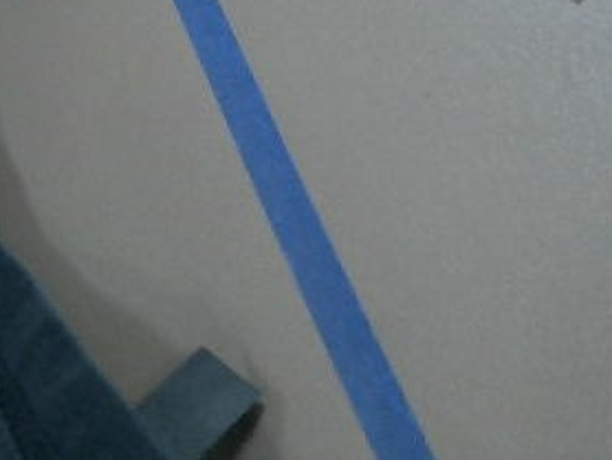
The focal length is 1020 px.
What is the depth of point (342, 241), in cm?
20.8
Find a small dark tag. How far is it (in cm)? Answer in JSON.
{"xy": [199, 406], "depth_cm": 19.9}
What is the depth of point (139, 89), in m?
0.239
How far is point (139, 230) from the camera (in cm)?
22.3
